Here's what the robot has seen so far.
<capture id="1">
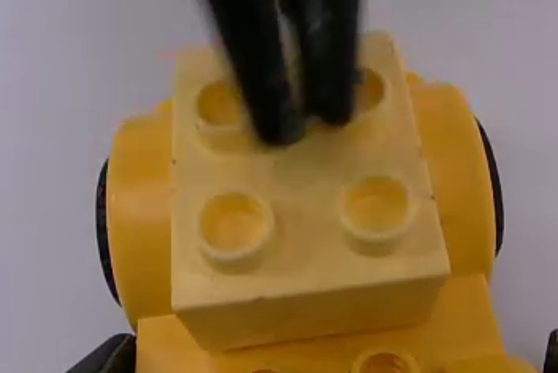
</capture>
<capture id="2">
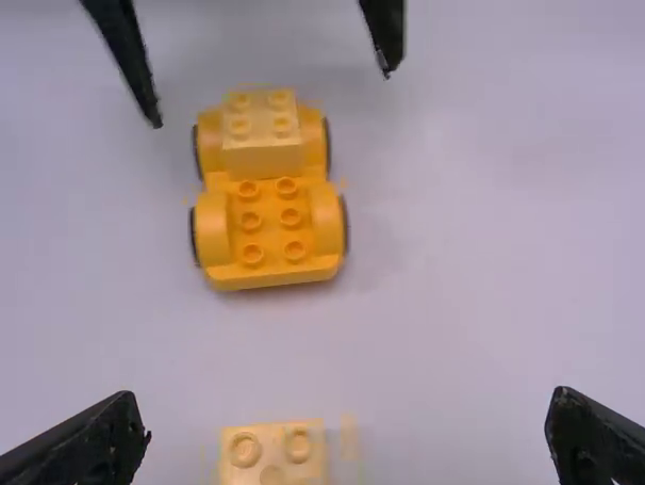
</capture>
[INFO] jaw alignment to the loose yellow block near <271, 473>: Left 2.1 centimetres; down 3.6 centimetres.
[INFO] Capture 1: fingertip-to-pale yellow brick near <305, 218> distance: 3.4 centimetres.
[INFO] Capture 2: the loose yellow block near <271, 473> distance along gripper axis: 1.2 centimetres.
